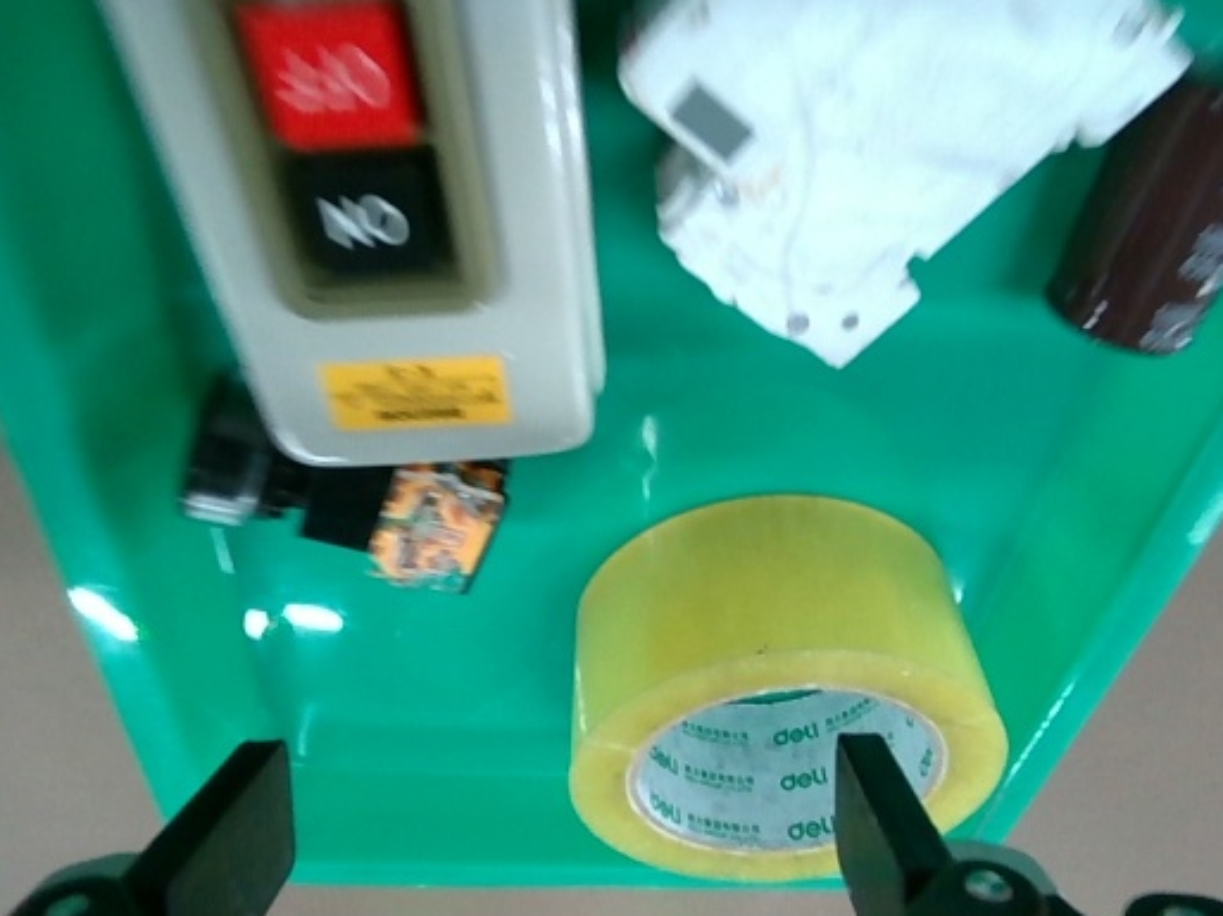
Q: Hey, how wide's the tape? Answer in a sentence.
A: The real-world width of the tape is close to 0.10 meters.
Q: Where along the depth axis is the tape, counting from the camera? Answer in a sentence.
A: Relative to the camera, the tape sits at a depth of 0.21 meters.
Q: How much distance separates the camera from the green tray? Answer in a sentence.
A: The green tray sits 0.23 meters from the camera.
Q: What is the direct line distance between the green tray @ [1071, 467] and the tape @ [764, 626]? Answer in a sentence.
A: The distance separating the green tray @ [1071, 467] and the tape @ [764, 626] is roughly 0.09 meters.
